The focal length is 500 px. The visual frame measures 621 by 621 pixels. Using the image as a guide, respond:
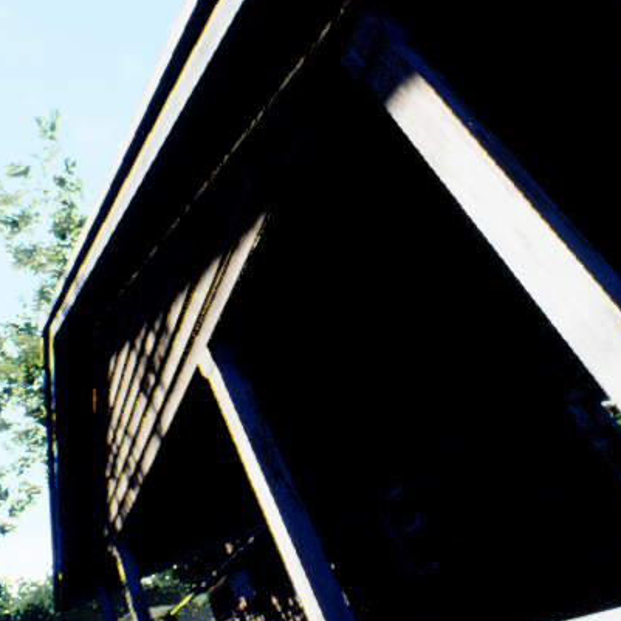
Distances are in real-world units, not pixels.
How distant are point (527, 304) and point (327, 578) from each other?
195 inches

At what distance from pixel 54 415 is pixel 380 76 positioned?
6462 millimetres

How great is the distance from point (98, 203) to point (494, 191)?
2836mm

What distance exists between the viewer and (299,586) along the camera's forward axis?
3.11 metres

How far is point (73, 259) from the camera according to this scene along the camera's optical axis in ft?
14.5

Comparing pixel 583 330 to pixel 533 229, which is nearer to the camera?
pixel 583 330

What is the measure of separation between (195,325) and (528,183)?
113 inches

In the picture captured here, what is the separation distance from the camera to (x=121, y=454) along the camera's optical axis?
634cm

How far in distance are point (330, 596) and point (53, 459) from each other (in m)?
5.74

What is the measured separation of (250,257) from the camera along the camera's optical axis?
319 cm

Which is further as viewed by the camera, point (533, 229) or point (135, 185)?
point (135, 185)

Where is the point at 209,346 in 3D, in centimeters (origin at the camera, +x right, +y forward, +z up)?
(-76, 384, -28)

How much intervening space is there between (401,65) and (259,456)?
8.37ft

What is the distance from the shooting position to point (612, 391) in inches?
57.8

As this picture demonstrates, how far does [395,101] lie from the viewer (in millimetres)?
2093

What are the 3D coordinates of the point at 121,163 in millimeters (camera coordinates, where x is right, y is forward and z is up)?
(-1123, 3107, 873)

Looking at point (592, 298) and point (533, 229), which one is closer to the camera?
point (592, 298)

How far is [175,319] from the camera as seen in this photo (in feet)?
14.2

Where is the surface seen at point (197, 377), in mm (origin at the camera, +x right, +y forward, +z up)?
(-935, 4181, -565)

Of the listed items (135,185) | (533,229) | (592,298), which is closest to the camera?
(592,298)

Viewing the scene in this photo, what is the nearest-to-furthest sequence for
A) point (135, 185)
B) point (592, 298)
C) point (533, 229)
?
point (592, 298) < point (533, 229) < point (135, 185)

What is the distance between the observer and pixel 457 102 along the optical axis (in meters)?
1.99

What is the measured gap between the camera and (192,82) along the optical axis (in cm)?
241
